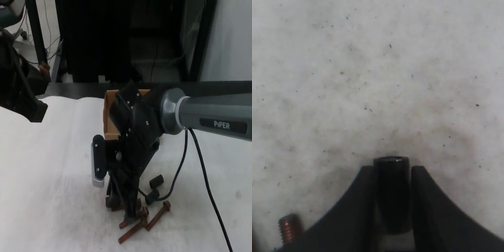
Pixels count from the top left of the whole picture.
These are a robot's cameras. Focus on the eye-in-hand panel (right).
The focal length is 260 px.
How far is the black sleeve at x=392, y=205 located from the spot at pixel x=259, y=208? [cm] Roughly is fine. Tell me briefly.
Between the black sleeve at x=392, y=205 and the spot at pixel x=259, y=208, the distance is 7 cm.
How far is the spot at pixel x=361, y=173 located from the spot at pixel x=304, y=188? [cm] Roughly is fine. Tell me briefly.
Between the spot at pixel x=361, y=173 and the spot at pixel x=304, y=188, the distance is 4 cm.
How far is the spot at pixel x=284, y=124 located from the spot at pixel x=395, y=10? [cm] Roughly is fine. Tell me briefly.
Between the spot at pixel x=284, y=124 and the spot at pixel x=395, y=10, the distance is 8 cm.
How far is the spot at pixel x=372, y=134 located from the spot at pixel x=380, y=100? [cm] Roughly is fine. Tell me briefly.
Between the spot at pixel x=372, y=134 and the spot at pixel x=380, y=100, the distance is 2 cm.
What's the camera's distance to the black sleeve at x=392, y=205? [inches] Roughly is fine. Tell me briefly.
In camera coordinates, the black sleeve at x=392, y=205 has a depth of 4 in.
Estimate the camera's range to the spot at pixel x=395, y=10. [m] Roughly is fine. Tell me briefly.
The distance from the camera to the spot at pixel x=395, y=10 is 0.13 m.
